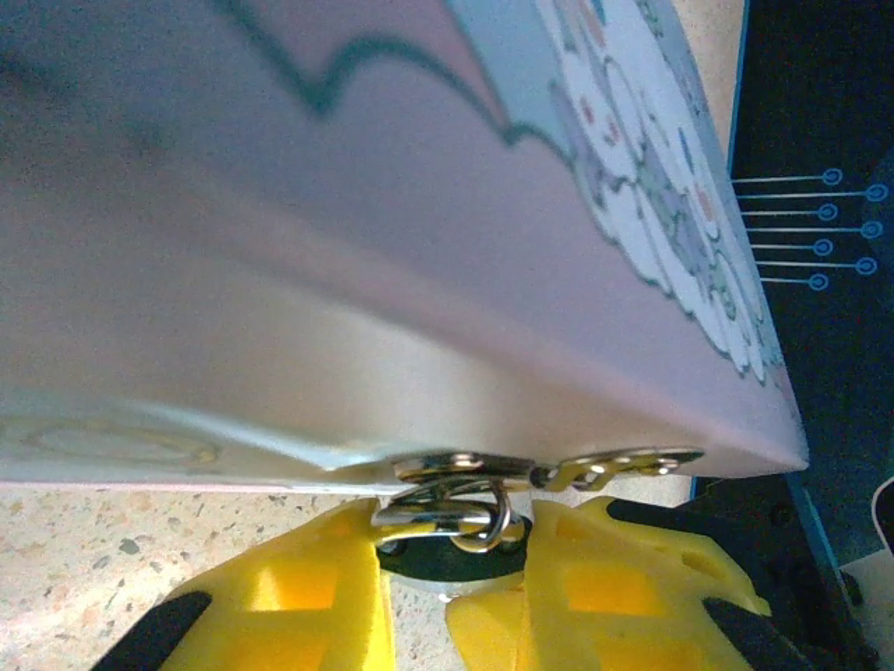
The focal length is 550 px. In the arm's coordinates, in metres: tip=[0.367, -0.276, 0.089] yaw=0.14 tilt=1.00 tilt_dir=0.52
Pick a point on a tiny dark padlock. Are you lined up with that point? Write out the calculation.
Tiny dark padlock: at (447, 522)
Where the gripper would land if lowered vertically: (454, 534)
Offset right in the picture ≈ -0.007 m
Offset up in the picture ≈ 0.007 m
Picture right, in the arm's axes = (cos(yaw), sin(yaw)) = (cos(0.14), sin(0.14)) = (0.990, 0.140)
Picture up, in the arm's axes = (-sin(yaw), cos(yaw)) = (-0.140, 0.990)
Move = offset right × picture right + offset up × picture up = -0.007 × (0.990, 0.140) + 0.007 × (-0.140, 0.990) = (-0.008, 0.006) m
New position = tip + move = (0.367, -0.276) + (-0.008, 0.006) = (0.359, -0.270) m
Distance to move = √((-0.008)² + 0.006²) = 0.010 m
Lined up (within 0.02 m)? 0.010 < 0.02, so yes
